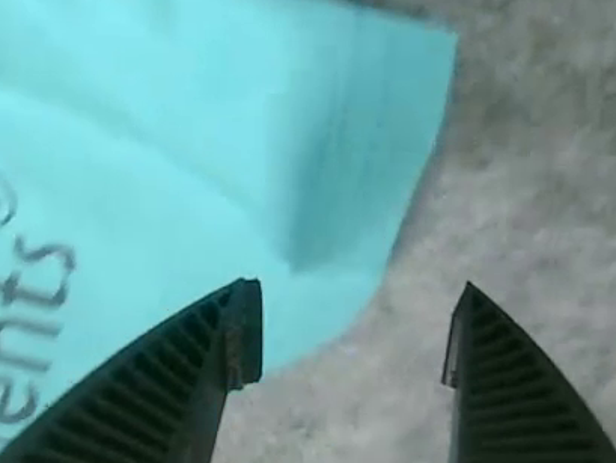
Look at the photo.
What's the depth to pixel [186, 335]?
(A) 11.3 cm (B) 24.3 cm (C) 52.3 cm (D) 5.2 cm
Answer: (A)
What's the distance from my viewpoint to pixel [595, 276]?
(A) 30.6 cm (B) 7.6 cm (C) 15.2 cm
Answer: (C)
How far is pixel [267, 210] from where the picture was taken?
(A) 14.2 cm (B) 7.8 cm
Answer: (A)
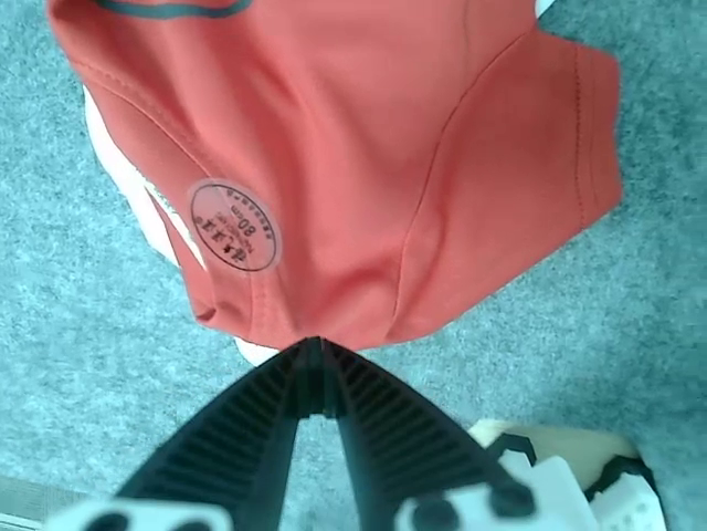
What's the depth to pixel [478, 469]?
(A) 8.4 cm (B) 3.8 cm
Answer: (A)
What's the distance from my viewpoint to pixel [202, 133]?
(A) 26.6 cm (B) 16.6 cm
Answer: (B)
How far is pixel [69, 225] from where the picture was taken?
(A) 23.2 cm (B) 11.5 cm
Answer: (A)
